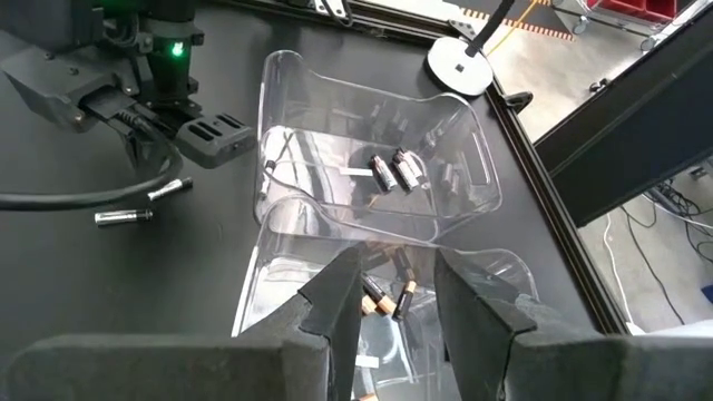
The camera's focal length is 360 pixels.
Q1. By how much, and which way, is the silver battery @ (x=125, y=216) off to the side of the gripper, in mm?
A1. 236 mm to the left

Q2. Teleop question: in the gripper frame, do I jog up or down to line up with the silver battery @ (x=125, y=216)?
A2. down

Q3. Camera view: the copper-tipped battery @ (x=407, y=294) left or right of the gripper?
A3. right

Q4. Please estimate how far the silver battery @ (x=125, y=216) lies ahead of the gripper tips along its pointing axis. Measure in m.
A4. 0.21 m

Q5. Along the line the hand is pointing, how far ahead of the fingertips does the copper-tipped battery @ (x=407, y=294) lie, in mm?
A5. 220 mm

